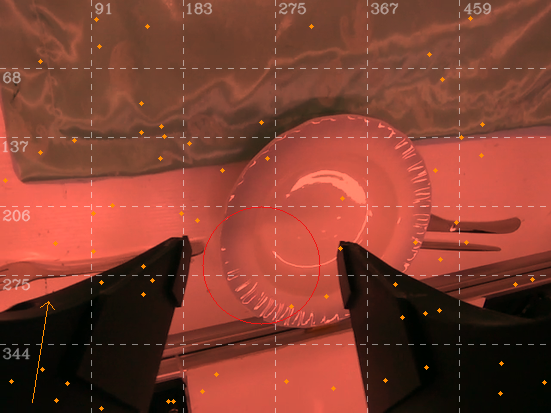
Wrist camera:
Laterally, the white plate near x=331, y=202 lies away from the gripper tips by 60 millimetres to the right.
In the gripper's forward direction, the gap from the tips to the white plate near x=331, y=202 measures 134 millimetres.
